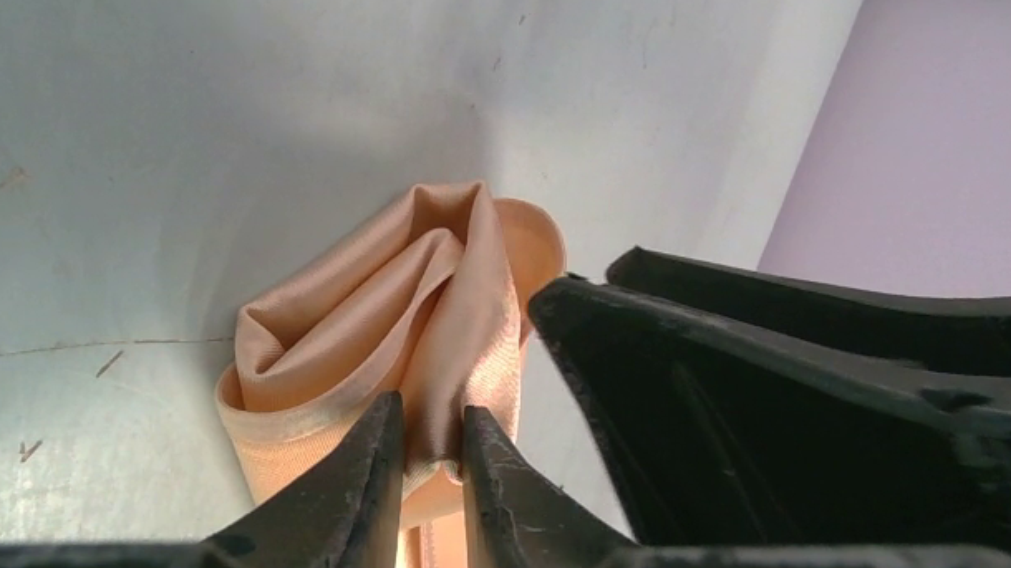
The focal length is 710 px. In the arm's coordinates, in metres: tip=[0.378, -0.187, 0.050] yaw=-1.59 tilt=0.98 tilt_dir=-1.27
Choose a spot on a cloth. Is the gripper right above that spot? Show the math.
Cloth: at (398, 315)
Where the gripper would land: (431, 418)
Error right in the image: about 0.011 m, ignoring height (the point only appears left of the landing spot because of the viewpoint)
Error up in the image: about 0.013 m
Image right, in the arm's axes = (cos(yaw), sin(yaw)) = (cos(-1.59), sin(-1.59)) = (-0.019, -1.000)
Image up, in the arm's axes = (-sin(yaw), cos(yaw)) = (1.000, -0.019)
Move = error right * image right + error up * image up = 0.011 * (-0.019, -1.000) + 0.013 * (1.000, -0.019) = (0.013, -0.011) m
New position = tip + move = (0.378, -0.187) + (0.013, -0.011) = (0.391, -0.198) m
Length of the move = sqrt(0.013^2 + (-0.011)^2) = 0.017 m
Lined up (within 0.02 m)? 0.017 < 0.02, so yes
